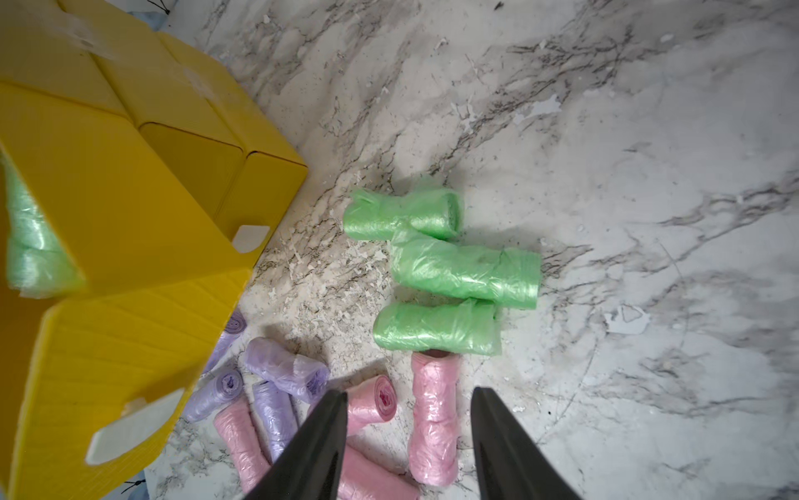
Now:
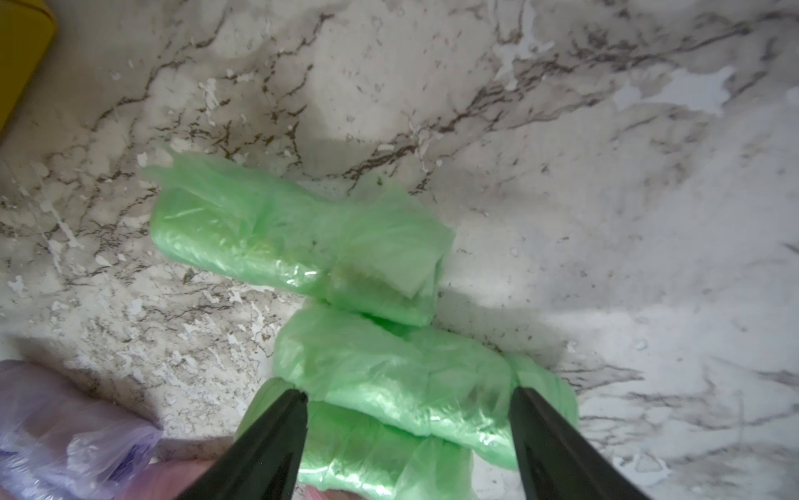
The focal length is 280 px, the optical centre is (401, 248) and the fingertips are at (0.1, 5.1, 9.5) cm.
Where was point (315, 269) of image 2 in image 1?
[402, 218]
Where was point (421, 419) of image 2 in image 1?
[458, 282]
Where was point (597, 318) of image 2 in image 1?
[549, 220]
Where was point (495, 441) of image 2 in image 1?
[505, 288]
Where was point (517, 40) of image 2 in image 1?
[468, 116]
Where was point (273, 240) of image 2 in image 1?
[386, 212]
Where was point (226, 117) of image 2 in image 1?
[364, 183]
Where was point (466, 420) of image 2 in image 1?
[483, 278]
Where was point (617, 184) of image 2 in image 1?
[529, 152]
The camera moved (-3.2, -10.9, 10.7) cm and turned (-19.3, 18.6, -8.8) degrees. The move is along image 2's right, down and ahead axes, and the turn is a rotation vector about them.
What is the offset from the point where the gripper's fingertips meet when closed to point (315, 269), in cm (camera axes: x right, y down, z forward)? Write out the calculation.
In image 1: (402, 218)
Lens distortion: small
With the camera's turn undone = (402, 218) rotated by (19.3, -18.6, 8.8) degrees = (316, 103)
Shift in y = 103 - 269 = -166 px
Pixels from centre = 103 - 248 = -145 px
Depth = (focal length · move down - pixels from centre · move ahead) / shift = (280 · (-10.9) - (-145) · 10.7) / (-166) = (-3052 - (-1551.5)) / (-166) = -1500.5 / (-166) = 9.0 cm
Right of the camera = (x - centre x) · depth / focal length = (315 - 401) · 9.0 / 280 = -2.8 cm
Down from the camera = (y - centre y) · depth / focal length = (269 - 248) · 9.0 / 280 = 0.7 cm
Offset = (right, down, depth) - fingertips = (-2.8, 0.7, 9.0) - (0.1, 5.1, 9.5) = (-2.9, -4.4, -0.5) cm
If I closed now, would that point be between the fingertips? no
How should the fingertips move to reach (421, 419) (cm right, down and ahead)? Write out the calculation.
In image 1: (458, 282)
Lens distortion: small
With the camera's turn undone = (458, 282) rotated by (19.3, -18.6, 8.8) degrees = (367, 188)
Shift in y = 188 - 419 = -231 px
Pixels from centre = 188 - 248 = -60 px
Depth = (focal length · move down - pixels from centre · move ahead) / shift = (280 · (-10.9) - (-60) · 10.7) / (-231) = (-3052 - (-642)) / (-231) = -2410 / (-231) = 10.4 cm
Right of the camera ≈ 0.7 cm
Down from the camera ≈ 5.9 cm
Offset = (right, down, depth) - fingertips = (0.7, 5.9, 10.4) - (0.1, 5.1, 9.5) = (0.6, 0.8, 0.9) cm
If I closed now, would that point be between the fingertips? maybe
